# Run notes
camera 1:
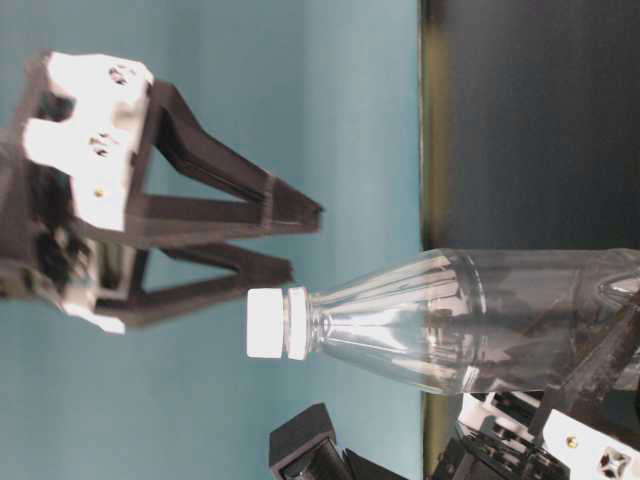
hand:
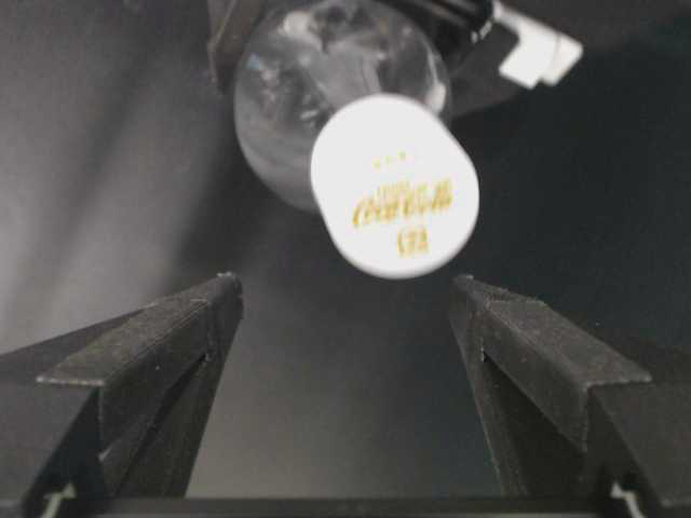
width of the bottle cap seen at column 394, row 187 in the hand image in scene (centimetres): 3.3
